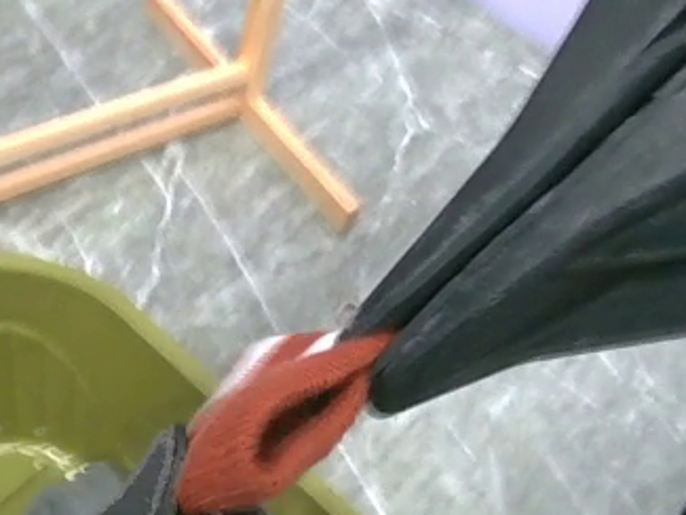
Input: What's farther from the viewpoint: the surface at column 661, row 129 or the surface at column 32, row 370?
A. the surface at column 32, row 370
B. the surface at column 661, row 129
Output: A. the surface at column 32, row 370
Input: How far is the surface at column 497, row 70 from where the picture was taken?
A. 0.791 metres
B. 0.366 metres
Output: A. 0.791 metres
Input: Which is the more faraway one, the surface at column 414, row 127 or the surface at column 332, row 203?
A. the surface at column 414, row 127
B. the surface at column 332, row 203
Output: A. the surface at column 414, row 127
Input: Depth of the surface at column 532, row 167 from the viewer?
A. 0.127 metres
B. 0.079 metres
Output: A. 0.127 metres
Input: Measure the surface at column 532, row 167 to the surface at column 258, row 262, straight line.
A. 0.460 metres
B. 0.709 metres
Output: A. 0.460 metres
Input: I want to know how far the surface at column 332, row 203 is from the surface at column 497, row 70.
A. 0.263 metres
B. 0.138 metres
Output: A. 0.263 metres
